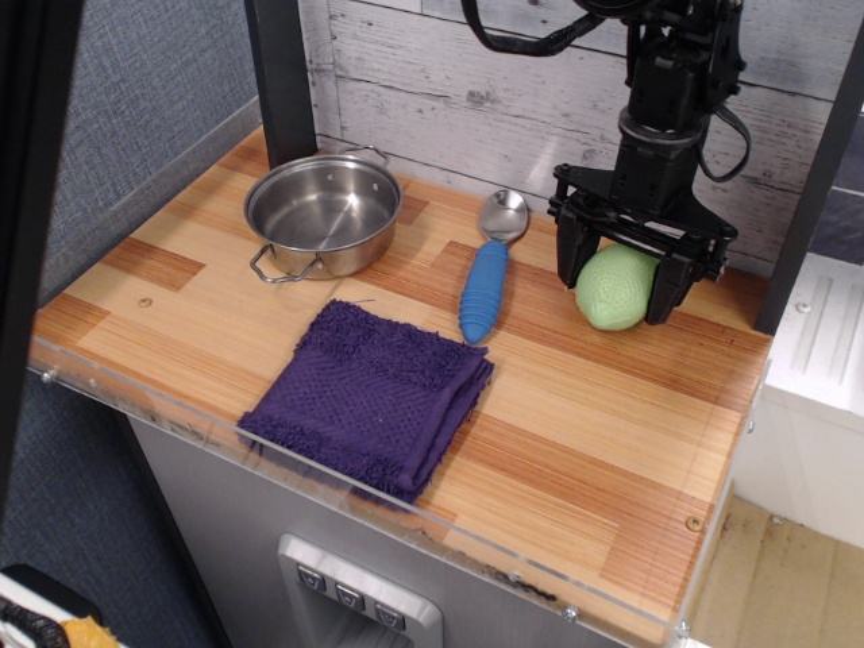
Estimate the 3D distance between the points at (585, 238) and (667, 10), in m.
0.157
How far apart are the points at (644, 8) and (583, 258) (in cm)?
19.6
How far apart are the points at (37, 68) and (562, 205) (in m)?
0.344
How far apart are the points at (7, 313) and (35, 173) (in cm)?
2.8
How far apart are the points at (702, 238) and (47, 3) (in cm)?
35.5
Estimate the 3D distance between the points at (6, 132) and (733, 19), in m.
0.314
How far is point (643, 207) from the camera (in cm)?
42.1
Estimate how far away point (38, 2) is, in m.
0.133
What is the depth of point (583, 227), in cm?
45.1
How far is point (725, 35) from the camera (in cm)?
35.7
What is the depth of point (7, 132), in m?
0.139
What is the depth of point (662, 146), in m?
0.390
